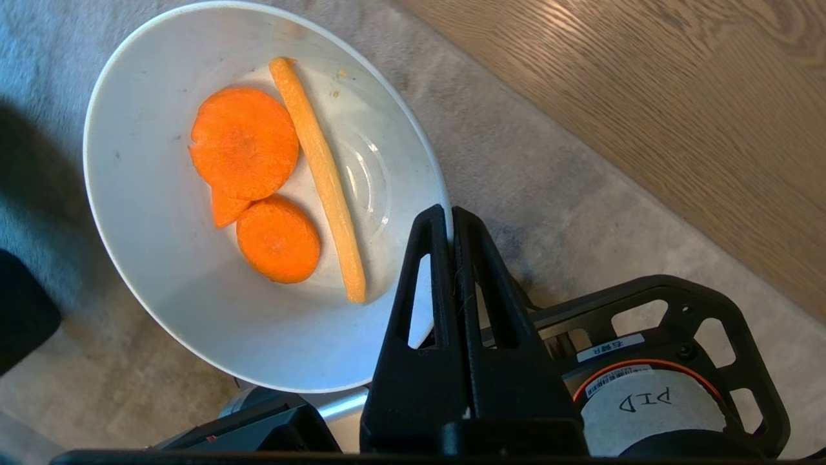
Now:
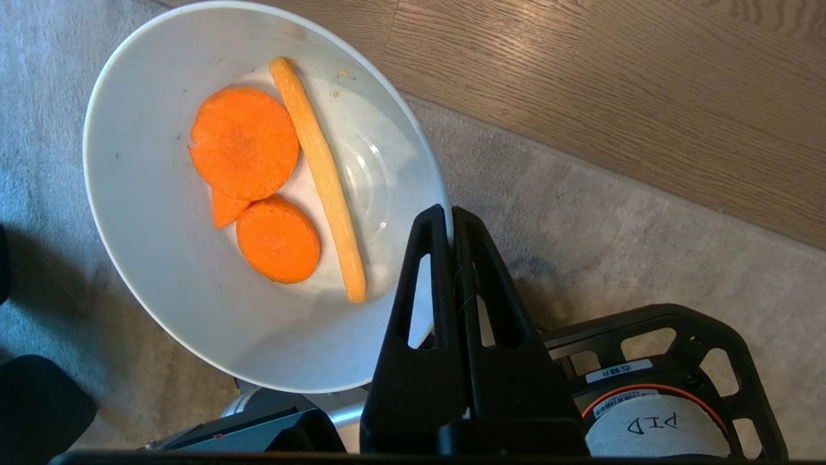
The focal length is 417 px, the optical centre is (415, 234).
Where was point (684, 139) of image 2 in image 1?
[753, 202]
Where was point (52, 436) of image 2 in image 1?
[9, 342]
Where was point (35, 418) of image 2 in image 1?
out of view
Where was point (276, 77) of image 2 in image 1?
moved
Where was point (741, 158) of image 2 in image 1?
[797, 233]
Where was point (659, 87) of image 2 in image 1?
[749, 146]
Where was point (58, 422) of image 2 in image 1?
[17, 328]
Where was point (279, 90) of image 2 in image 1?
moved
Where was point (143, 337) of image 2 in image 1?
hidden
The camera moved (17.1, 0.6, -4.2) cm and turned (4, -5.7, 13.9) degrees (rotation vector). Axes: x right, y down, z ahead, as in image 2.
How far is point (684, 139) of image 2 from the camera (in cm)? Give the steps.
In image 1: (753, 202)
Lens distortion: small
Without the rotation = (753, 202) rotated by (-4, 5.7, -13.9) degrees = (807, 137)
Disparity in x = 807 - 684 = 123 px
Pixels from centre = 807 - 415 = 392 px
Depth = (focal length × move right - pixels from centre × move ahead) / disparity = (417 × 17.1 - 392 × (-4.2)) / 123 = (7130.7 - (-1646.4)) / 123 = 8777.1 / 123 = 71.4 cm
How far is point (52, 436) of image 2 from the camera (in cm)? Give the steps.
In image 1: (9, 342)
Lens distortion: small
Without the rotation = (9, 342) rotated by (-4, 5.7, -13.9) degrees = (111, 448)
Disparity in x = 111 - 52 = 59 px
Pixels from centre = 111 - 415 = -304 px
Depth = (focal length × move right - pixels from centre × move ahead) / disparity = (417 × 17.1 - (-304) × (-4.2)) / 59 = (7130.7 - 1276.8) / 59 = 5853.9 / 59 = 99.2 cm
